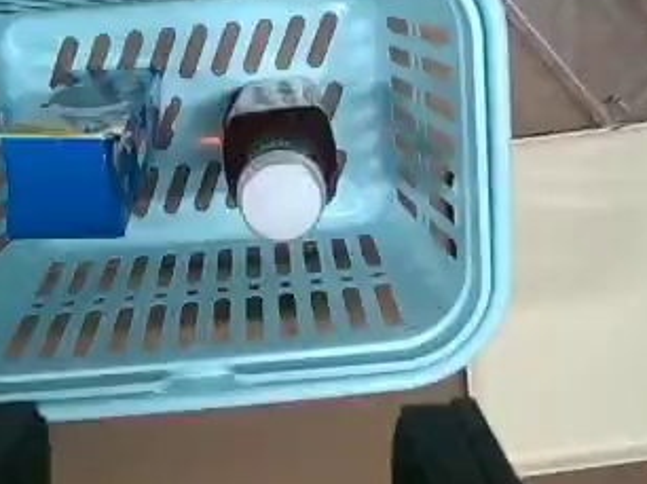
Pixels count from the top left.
pixel [294, 246] distance to camera ... 0.561 metres.
farther item, the Oriental Leaf bottle @ [282, 165] vs pixel [555, 402] ... Pixel [555, 402].
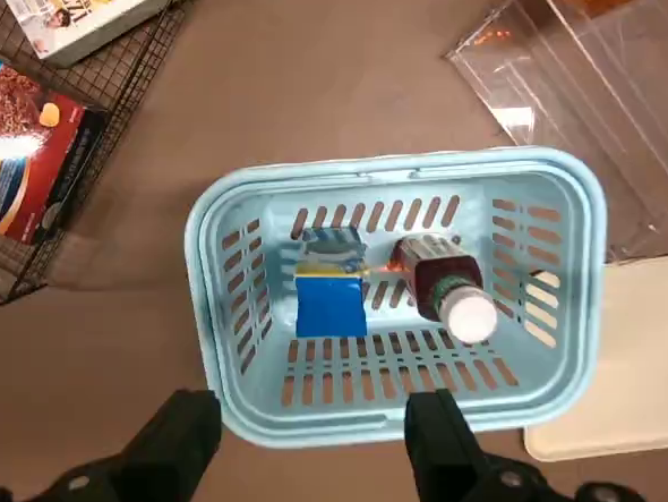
the basket @ [395, 432] distance to camera ... 0.365 metres.
farther item, pixel [206, 499] vs the Oreo pack @ [331, 306] ... Pixel [206, 499].
